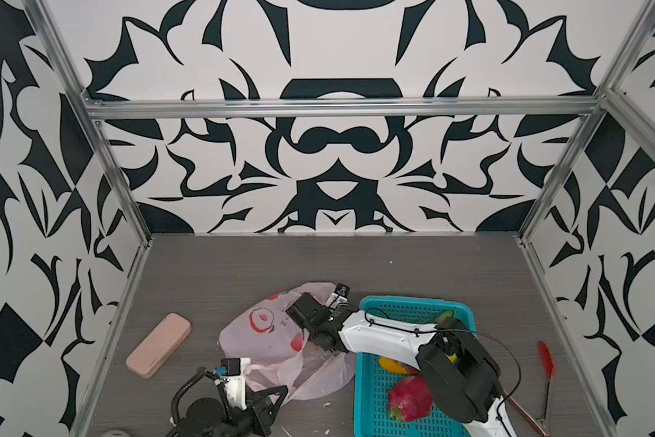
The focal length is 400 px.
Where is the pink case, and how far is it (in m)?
(172, 330), 0.991 m
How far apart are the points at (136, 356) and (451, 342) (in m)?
0.716
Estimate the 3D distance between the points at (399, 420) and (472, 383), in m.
0.296
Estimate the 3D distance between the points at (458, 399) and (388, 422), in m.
0.354
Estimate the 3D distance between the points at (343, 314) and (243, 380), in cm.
21.6
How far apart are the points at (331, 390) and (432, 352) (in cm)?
36.2
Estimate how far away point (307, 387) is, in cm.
83.4
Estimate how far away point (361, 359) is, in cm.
86.2
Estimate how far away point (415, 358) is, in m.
0.566
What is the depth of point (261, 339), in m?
0.906
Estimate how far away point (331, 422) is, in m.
0.879
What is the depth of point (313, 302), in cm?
79.5
